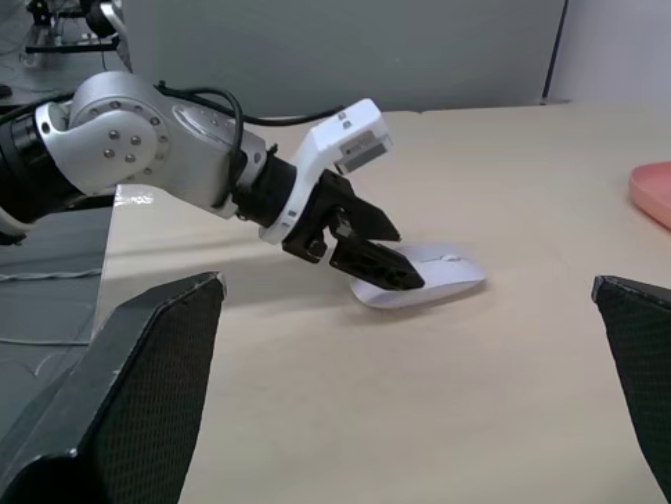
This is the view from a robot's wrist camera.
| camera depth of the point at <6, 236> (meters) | 0.338 |
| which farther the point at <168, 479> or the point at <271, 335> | point at <271, 335> |
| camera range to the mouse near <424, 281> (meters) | 0.417 |
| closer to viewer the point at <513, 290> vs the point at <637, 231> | point at <513, 290> |
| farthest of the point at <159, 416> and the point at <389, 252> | point at <389, 252> |
